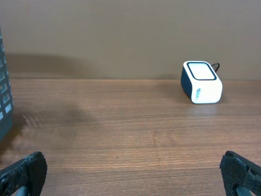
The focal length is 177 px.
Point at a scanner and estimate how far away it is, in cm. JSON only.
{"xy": [203, 81], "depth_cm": 47.7}
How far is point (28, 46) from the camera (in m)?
0.544
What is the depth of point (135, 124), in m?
0.402
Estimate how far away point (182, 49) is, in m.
0.589
